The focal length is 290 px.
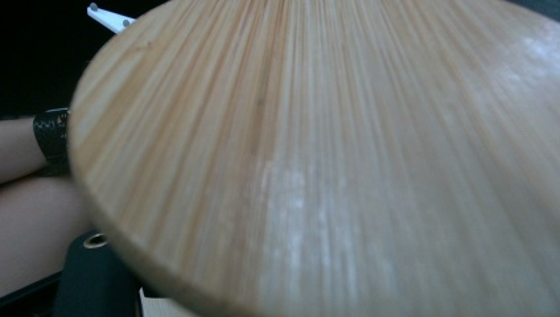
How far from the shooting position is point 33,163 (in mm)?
344

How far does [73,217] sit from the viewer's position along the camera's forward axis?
0.358 metres

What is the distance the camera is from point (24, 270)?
1.030ft

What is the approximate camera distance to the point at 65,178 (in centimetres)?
36.5

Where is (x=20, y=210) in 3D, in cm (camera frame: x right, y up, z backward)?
(-30.1, -6.1, -33.1)

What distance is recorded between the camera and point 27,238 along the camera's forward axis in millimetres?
322

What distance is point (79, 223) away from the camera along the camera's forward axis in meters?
0.365

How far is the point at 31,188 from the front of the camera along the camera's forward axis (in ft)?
1.141

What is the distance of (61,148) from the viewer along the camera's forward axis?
33.8 centimetres
